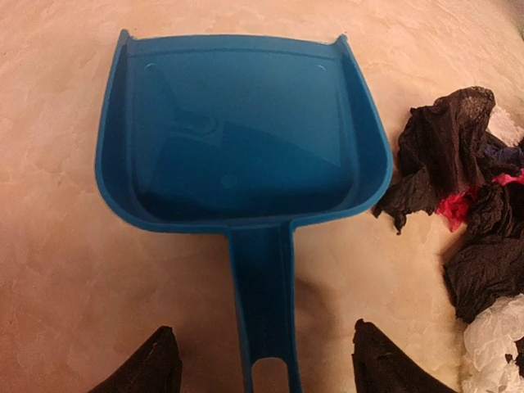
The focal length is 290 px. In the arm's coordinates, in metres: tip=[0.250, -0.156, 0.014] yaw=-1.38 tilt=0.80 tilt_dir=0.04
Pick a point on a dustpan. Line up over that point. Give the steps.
Dustpan: at (246, 131)
Spot straight below the gripper: (266, 340)
Offset right in the picture ~ -0.007 m
Offset up in the picture ~ 0.087 m
Picture right, in the arm's axes = (cos(yaw), sin(yaw)) = (cos(-1.38), sin(-1.38)) = (0.190, -0.982)
Picture up, in the arm's axes = (-sin(yaw), cos(yaw)) = (0.982, 0.190)
Move = offset right * picture right + offset up * picture up = -0.007 * (0.190, -0.982) + 0.087 * (0.982, 0.190) = (0.084, 0.023) m
Target = tip + move = (0.250, -0.156) + (0.084, 0.023) = (0.334, -0.133) m
Distance to move = sqrt(0.084**2 + 0.023**2) = 0.087 m
Lined up before the move (within 0.02 m)? 0.087 >= 0.02, so no
